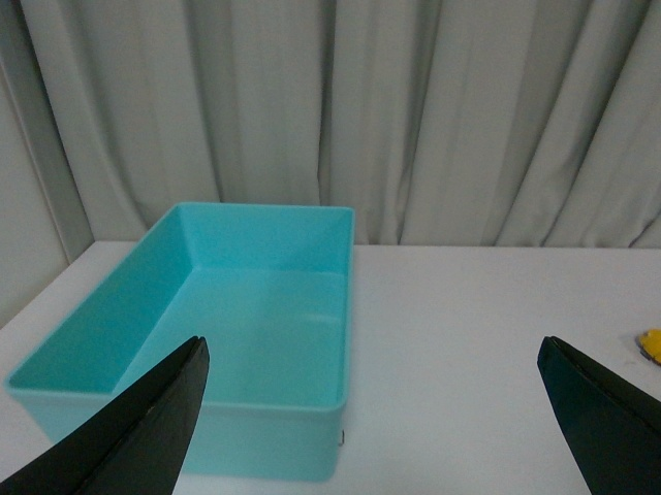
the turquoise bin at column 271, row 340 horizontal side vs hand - Left
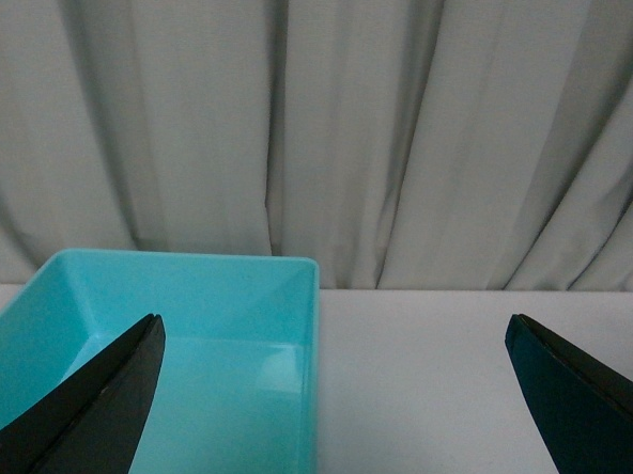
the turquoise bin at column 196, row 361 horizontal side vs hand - Left
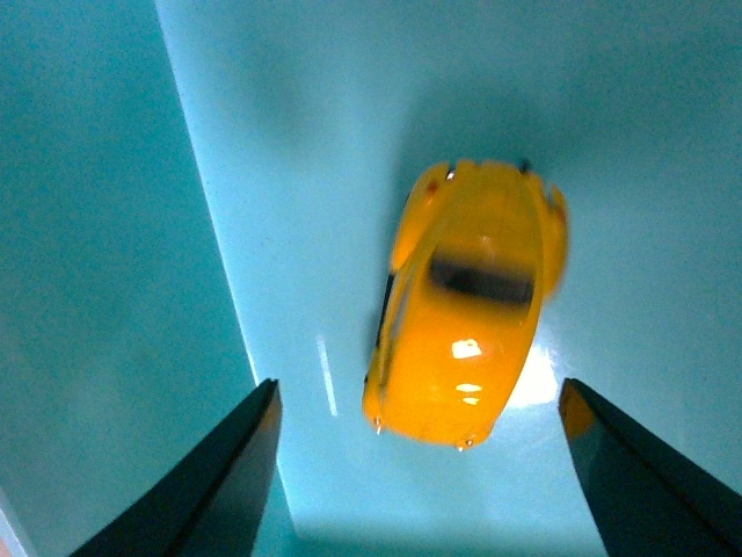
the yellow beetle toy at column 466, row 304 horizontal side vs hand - Right
